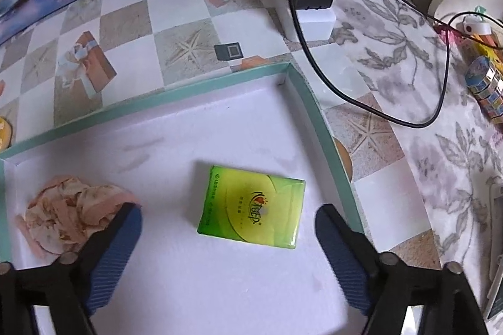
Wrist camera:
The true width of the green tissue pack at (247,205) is 2.5 inches.
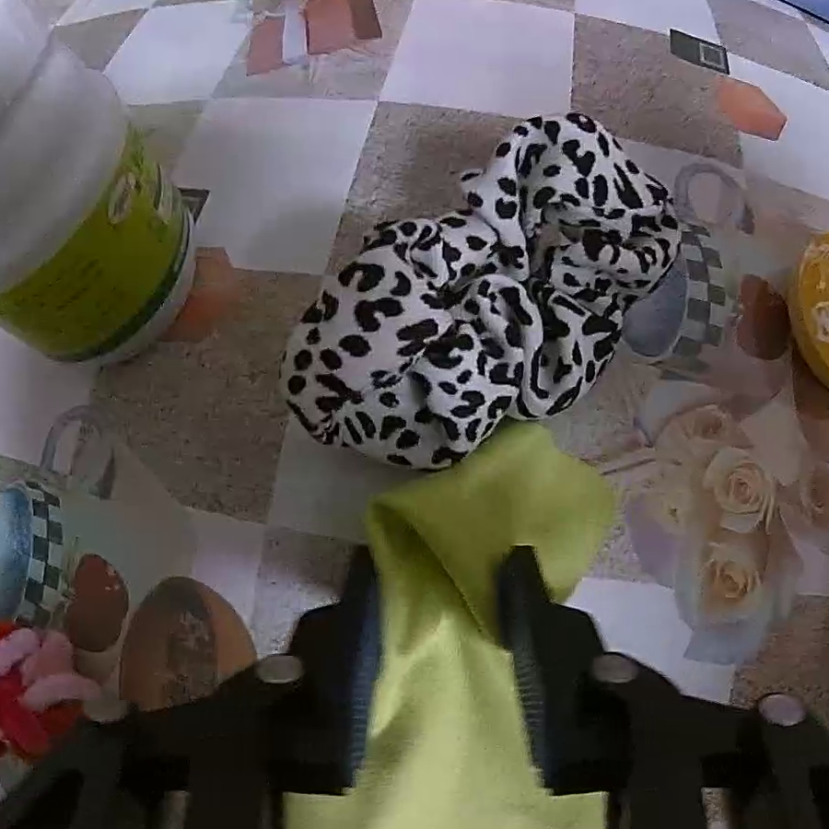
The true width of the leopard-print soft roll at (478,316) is 2.0 inches.
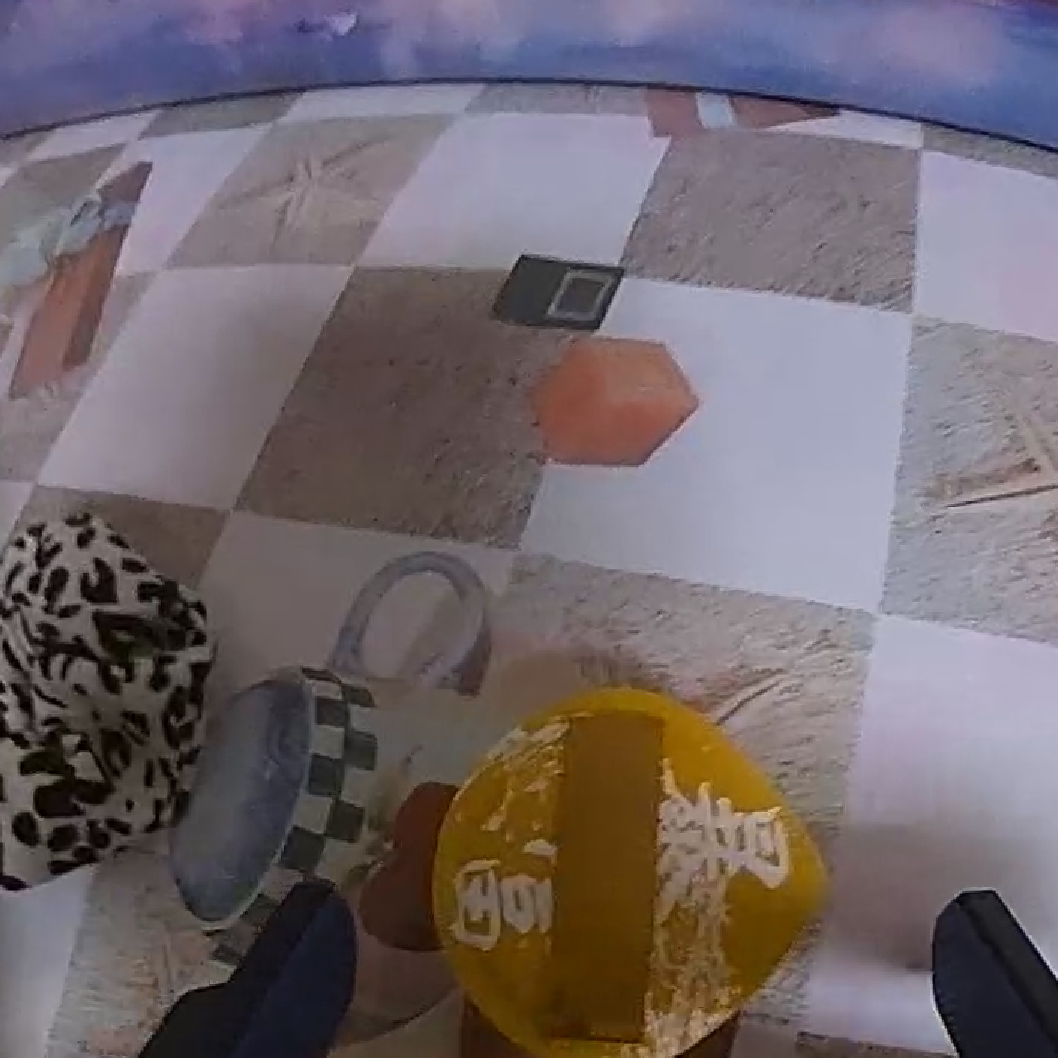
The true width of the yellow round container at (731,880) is 1.9 inches.
